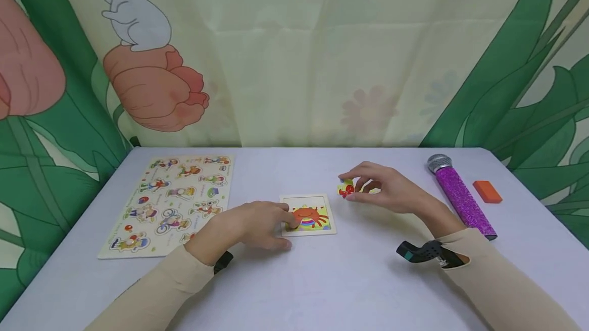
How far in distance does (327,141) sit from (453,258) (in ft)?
1.418

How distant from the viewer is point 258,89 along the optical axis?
22.00 inches

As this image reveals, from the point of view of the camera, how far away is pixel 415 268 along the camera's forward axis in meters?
0.421

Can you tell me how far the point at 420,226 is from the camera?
0.482 meters

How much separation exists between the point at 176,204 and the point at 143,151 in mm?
255

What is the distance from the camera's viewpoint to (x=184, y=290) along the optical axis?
0.300 m

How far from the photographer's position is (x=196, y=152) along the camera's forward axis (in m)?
0.645

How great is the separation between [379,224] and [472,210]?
18.6 centimetres

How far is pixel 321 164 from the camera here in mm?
628

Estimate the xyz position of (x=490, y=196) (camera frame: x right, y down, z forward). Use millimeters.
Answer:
(425, 75, 530)

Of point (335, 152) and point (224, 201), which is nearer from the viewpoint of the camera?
point (224, 201)

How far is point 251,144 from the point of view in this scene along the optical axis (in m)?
0.680

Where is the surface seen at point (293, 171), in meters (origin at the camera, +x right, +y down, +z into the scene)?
(-0.002, 0.016, 0.601)

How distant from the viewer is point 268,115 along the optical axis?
61.3 centimetres

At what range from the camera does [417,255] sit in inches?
14.58

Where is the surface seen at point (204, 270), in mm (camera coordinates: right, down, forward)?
(-124, 160, 317)

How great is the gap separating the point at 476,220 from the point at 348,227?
0.794 feet

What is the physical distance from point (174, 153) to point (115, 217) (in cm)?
22.7

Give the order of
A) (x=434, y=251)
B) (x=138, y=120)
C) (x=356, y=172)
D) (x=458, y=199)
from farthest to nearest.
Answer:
(x=138, y=120), (x=458, y=199), (x=356, y=172), (x=434, y=251)

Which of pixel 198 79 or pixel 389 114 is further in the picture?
pixel 389 114

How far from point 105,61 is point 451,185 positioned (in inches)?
31.25

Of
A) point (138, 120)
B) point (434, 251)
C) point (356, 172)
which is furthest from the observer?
point (138, 120)

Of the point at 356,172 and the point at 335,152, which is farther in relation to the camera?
the point at 335,152
